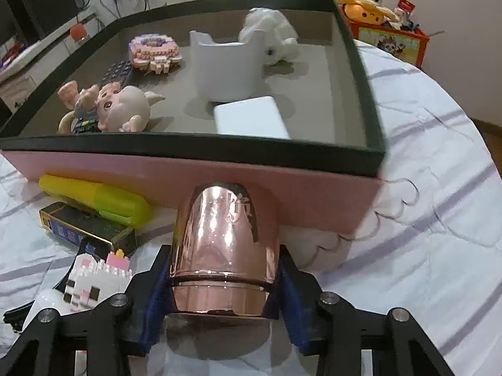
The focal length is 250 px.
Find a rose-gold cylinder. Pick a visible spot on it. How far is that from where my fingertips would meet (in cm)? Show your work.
Where the fingertips would meet: pixel (224, 258), depth ≈ 12.9 cm
Rose-gold cylinder: pixel (225, 251), depth ≈ 8.8 cm
Ahead = object depth - fingertip depth = 8.8 - 12.9 = -4.1 cm
Right of the fingertips ≈ 0.0 cm
Down from the fingertips ≈ -1.4 cm
Straight-line distance = sqrt(ahead^2 + right^2 + down^2) = sqrt((-4.1)^2 + 0.0^2 + (-1.4)^2) = 4.3 cm
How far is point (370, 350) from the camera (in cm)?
8.3
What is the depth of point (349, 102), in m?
0.136
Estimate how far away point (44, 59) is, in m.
0.740
